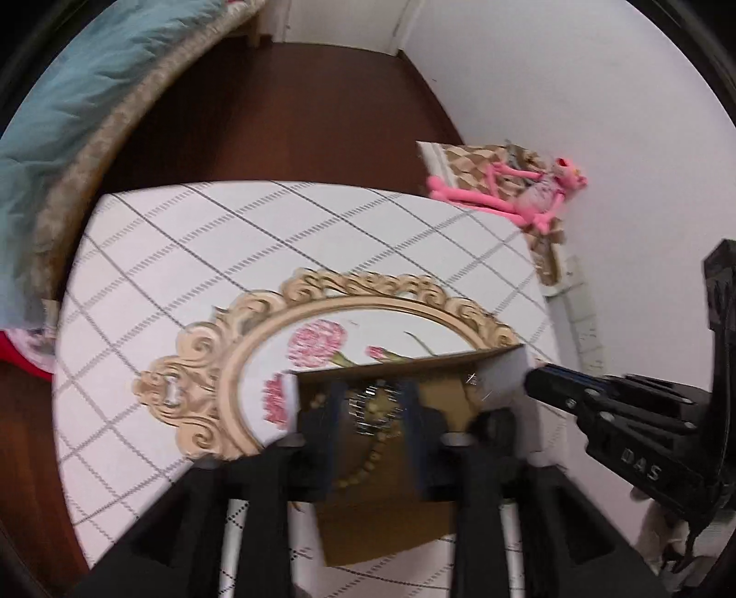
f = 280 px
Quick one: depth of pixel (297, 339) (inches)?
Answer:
8.7 in
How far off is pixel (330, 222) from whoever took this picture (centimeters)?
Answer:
26.5 cm
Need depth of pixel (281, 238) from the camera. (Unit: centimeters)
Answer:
24.4 cm
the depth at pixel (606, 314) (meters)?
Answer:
0.529 m
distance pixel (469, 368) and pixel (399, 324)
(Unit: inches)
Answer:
3.0 in
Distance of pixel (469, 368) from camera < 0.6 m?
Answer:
yes
